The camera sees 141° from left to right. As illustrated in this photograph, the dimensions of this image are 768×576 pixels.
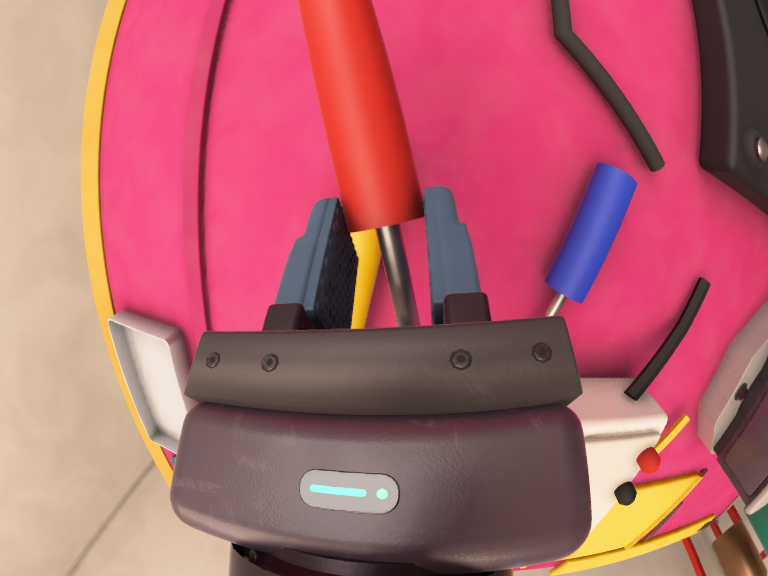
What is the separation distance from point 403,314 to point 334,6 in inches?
5.09

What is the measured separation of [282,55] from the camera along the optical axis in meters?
0.192

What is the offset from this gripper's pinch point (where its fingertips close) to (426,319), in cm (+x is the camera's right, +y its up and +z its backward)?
(3.3, -5.1, -12.5)

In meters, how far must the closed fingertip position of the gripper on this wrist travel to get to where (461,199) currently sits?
0.111

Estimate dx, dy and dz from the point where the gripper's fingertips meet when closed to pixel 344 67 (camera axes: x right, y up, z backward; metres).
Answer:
(-0.016, 0.054, 0.036)

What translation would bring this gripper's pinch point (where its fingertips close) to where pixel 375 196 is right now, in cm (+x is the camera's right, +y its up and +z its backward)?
(-0.4, 0.6, 2.3)

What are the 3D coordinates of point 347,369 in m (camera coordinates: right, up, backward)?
(-0.008, -0.017, -0.065)

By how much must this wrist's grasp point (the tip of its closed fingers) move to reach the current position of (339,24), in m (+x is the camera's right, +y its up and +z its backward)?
(-0.018, 0.073, 0.042)

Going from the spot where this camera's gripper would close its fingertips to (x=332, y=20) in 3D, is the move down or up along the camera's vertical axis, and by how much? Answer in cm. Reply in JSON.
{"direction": "up", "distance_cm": 7.6}

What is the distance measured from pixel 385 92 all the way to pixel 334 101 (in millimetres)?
19

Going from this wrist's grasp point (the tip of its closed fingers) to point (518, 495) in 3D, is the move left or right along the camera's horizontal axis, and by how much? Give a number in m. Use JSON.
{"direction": "right", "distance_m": 0.022}

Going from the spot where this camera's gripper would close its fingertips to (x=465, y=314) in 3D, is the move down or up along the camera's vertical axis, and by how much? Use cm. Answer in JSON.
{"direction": "down", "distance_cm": 3.2}

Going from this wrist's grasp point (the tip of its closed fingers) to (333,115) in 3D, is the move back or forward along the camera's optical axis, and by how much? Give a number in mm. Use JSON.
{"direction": "back", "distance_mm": 28}

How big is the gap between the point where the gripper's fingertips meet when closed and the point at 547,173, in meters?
0.153

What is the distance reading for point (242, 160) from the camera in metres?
0.226

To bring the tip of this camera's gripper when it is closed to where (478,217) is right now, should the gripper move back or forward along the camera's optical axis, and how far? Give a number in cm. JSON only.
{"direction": "forward", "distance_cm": 9.1}

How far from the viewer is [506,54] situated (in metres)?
0.174

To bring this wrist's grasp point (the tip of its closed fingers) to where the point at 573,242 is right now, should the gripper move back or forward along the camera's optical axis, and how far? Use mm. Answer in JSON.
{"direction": "forward", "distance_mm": 63}

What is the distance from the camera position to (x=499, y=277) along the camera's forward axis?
23.4cm

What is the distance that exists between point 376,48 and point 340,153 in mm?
45
